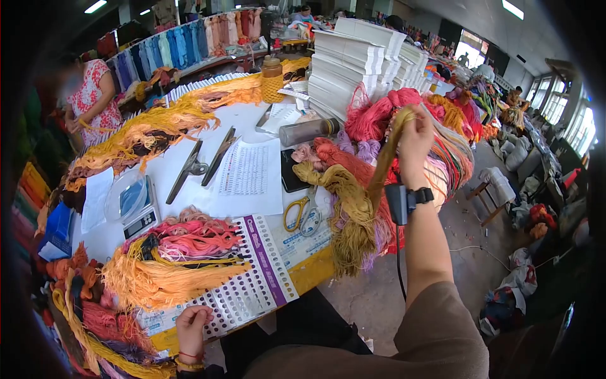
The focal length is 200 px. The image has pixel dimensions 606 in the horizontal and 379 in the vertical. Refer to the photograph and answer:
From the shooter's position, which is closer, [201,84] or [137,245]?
[137,245]

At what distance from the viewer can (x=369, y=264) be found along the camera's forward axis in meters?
0.45

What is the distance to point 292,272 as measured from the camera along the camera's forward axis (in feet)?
1.39

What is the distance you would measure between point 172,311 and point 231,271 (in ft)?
0.68

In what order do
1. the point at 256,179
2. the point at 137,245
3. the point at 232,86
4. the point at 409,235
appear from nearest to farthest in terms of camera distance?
1. the point at 409,235
2. the point at 137,245
3. the point at 256,179
4. the point at 232,86

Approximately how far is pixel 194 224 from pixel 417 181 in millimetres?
518

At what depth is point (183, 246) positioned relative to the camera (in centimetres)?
39.4

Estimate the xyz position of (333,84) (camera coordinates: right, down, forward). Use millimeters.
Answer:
(100, -384, 613)

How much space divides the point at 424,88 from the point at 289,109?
70.2cm

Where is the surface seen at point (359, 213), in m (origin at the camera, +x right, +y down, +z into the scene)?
(0.119, 0.047, 0.418)

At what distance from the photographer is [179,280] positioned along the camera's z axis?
1.153ft

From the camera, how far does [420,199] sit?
28.9cm

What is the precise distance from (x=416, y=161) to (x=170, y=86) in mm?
2374

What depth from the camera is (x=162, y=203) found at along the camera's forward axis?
19.30 inches

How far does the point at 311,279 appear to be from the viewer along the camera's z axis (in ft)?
1.37

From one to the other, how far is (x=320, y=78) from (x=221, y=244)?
65.0 cm

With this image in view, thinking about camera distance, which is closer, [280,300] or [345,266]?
[280,300]

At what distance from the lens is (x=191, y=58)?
5.397 ft

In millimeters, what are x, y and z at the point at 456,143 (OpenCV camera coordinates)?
(606, -196, 588)

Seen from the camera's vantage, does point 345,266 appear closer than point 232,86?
Yes

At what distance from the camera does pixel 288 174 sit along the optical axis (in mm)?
594

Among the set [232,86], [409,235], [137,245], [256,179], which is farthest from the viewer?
[232,86]

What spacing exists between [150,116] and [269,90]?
1.849ft
